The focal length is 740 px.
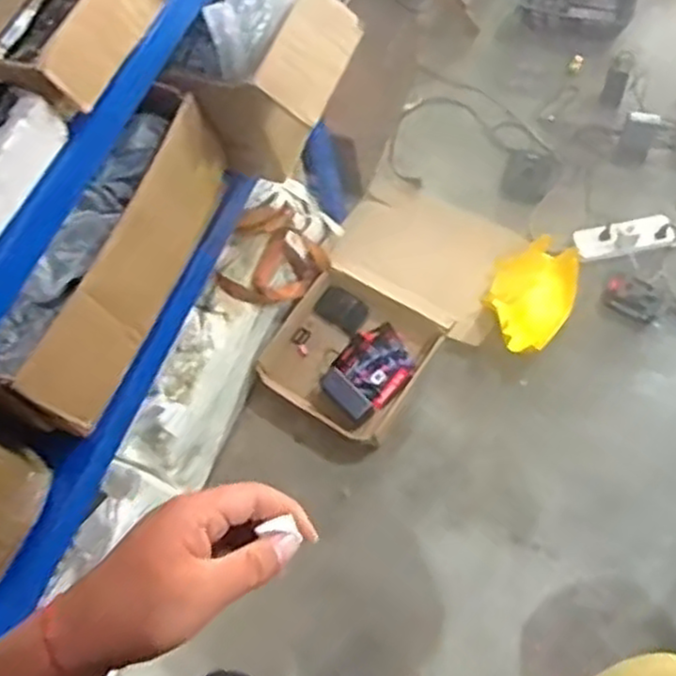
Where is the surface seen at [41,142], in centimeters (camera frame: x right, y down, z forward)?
(-30.4, -20.4, 79.1)

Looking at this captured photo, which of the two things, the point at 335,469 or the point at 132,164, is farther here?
the point at 335,469

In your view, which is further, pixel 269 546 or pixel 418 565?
pixel 418 565

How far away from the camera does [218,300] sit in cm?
139.8

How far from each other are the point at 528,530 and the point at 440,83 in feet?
3.492

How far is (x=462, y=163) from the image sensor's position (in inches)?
67.56

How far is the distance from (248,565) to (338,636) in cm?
109.0

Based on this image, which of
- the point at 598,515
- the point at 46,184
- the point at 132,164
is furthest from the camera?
the point at 598,515

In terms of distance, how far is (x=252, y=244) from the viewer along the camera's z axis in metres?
1.435

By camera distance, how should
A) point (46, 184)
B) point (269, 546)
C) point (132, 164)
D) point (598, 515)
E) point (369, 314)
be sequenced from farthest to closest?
1. point (369, 314)
2. point (598, 515)
3. point (132, 164)
4. point (46, 184)
5. point (269, 546)

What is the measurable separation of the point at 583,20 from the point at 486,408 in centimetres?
105.5

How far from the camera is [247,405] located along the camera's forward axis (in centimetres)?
154.1

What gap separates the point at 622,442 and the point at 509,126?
2.610 ft

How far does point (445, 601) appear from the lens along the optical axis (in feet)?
4.641

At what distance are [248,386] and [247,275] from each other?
23.2 cm

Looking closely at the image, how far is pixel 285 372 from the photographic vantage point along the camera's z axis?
5.165 feet

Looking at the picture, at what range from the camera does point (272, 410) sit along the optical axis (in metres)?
1.547

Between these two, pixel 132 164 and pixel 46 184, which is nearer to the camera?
pixel 46 184

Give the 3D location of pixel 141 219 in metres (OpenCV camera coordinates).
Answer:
(-0.242, -0.149, 0.945)

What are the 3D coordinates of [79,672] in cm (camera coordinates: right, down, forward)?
(-12.9, 16.8, 40.1)

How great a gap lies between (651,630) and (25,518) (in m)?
1.067

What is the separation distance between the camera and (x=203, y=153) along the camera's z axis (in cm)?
102.7

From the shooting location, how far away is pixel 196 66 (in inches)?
40.74
